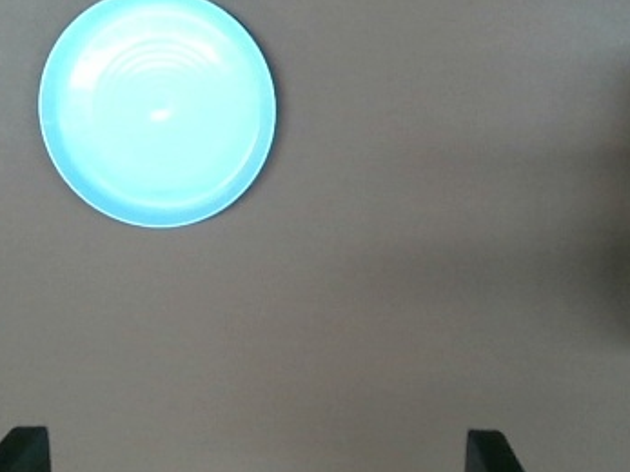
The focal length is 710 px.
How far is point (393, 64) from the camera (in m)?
0.559
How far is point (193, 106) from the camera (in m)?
0.559
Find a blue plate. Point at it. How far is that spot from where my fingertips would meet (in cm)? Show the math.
Where the fingertips would meet: at (257, 469), depth ≈ 16.4 cm
Blue plate: at (157, 97), depth ≈ 55.9 cm
Forward = object depth - fingertip depth = 55.9 - 16.4 = 39.5 cm
Right of the fingertips ≈ -10.5 cm
Down from the fingertips ≈ -14.7 cm
Distance = sqrt(forward^2 + right^2 + down^2) = sqrt(39.5^2 + (-10.5)^2 + (-14.7)^2) = 43.4 cm
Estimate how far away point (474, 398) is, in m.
0.601
